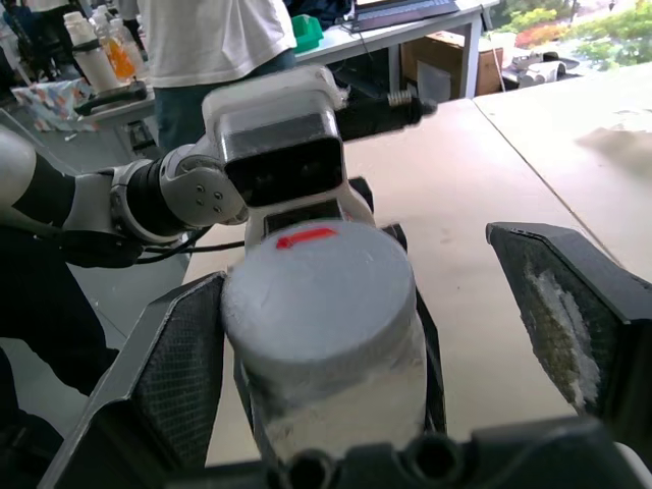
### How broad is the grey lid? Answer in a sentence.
I'd put it at 43 millimetres.

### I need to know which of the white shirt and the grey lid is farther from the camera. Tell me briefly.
the white shirt

